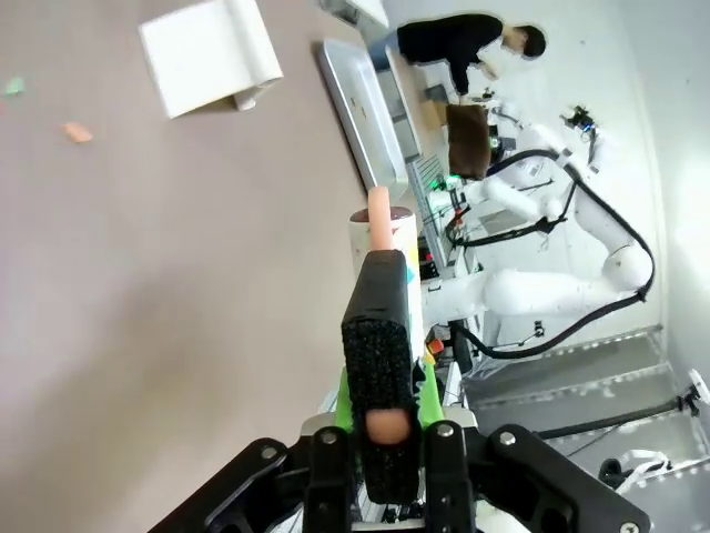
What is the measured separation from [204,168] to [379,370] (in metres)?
0.32

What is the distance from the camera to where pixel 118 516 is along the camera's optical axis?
199 mm

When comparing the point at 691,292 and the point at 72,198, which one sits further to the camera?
the point at 691,292

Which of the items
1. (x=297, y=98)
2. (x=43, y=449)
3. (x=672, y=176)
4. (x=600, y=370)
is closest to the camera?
(x=43, y=449)

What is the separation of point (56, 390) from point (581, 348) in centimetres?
493.7

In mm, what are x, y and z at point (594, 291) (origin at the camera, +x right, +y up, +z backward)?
(549, -10, -846)

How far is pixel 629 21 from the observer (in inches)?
94.21

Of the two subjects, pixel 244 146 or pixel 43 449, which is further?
pixel 244 146

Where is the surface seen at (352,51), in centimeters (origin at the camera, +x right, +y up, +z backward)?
(-2.6, 55.3, -83.1)

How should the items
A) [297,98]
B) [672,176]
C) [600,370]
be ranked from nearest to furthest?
1. [297,98]
2. [672,176]
3. [600,370]

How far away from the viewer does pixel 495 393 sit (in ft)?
13.72

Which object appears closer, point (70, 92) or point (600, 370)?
point (70, 92)

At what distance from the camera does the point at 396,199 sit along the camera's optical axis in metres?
0.89

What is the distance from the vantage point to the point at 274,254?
445 millimetres

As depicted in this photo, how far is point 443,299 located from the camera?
3.367 feet

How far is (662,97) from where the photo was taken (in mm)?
2417

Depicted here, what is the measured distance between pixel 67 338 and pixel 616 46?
4.32 metres

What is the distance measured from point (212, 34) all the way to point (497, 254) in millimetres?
4011

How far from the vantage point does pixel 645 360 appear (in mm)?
3571

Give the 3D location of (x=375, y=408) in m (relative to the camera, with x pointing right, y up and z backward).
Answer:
(0.004, -0.035, -0.113)

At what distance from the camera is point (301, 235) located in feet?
1.67

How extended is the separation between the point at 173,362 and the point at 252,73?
0.858 feet
